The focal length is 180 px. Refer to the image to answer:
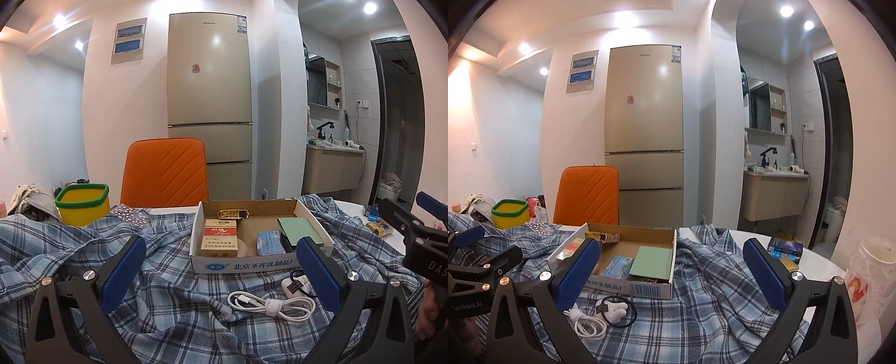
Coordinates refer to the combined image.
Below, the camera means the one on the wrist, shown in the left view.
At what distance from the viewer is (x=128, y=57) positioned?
1.16m

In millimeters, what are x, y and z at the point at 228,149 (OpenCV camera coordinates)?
(29, -200, 1101)

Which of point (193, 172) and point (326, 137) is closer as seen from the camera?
point (193, 172)

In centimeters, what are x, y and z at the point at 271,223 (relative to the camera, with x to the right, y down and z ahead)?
(10.9, 9.5, 39.1)

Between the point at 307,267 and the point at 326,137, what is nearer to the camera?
the point at 307,267

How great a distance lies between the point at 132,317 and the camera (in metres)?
0.16

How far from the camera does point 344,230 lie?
30.4 cm

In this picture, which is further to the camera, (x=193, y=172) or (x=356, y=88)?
(x=356, y=88)

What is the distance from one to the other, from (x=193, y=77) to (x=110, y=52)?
3.540ft

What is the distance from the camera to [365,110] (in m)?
1.43

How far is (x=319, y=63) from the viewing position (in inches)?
56.77

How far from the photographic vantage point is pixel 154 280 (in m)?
0.21

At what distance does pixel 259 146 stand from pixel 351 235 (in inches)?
55.49

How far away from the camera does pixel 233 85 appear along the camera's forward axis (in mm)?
986

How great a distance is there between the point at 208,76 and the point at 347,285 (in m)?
1.12

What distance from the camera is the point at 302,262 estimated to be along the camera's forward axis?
94mm

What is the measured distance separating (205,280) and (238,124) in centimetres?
97.4
